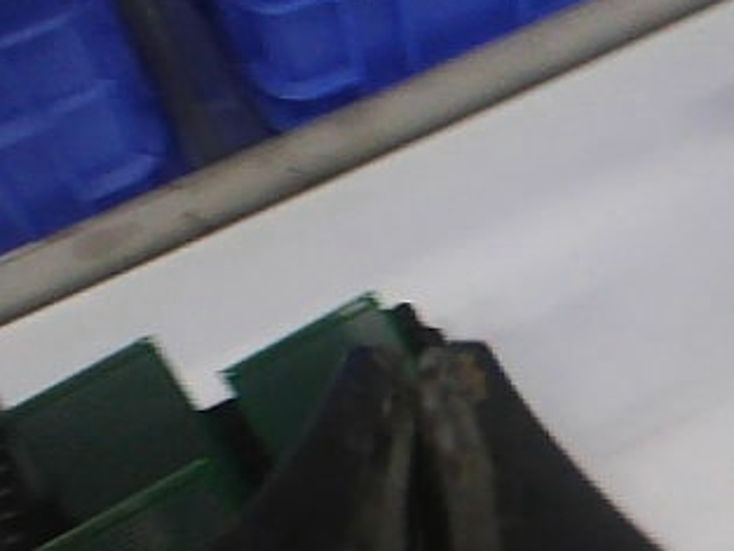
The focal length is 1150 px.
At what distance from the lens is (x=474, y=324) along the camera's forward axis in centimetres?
51.0

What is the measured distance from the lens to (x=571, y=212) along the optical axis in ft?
1.766

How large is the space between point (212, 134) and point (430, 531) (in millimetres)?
475

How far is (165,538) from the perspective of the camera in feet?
1.257

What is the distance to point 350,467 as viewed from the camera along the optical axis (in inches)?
3.78

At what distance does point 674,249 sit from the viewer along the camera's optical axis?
51.2cm

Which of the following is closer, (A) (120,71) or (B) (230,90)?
(A) (120,71)

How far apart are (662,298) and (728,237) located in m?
0.045

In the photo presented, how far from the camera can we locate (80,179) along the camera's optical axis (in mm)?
534

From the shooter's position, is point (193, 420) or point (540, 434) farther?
point (193, 420)

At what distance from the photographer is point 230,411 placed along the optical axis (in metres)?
0.438

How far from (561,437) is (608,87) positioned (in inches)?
8.12

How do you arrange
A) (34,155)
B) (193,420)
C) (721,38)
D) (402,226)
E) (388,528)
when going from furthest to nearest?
(721,38), (402,226), (34,155), (193,420), (388,528)

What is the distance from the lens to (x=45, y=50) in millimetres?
465

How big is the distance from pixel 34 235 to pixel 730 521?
0.331m

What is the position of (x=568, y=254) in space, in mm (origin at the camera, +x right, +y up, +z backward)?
(92, 10, -524)

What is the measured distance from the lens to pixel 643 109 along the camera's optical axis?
0.571 meters

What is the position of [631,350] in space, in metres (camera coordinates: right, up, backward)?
(0.111, -0.031, -0.485)

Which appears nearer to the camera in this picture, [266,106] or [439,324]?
[439,324]

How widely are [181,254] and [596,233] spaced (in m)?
0.202

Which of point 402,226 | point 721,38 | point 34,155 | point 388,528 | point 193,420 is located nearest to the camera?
point 388,528

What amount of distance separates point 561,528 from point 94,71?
0.438 m

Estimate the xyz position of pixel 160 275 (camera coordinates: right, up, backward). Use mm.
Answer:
(-100, 0, -565)
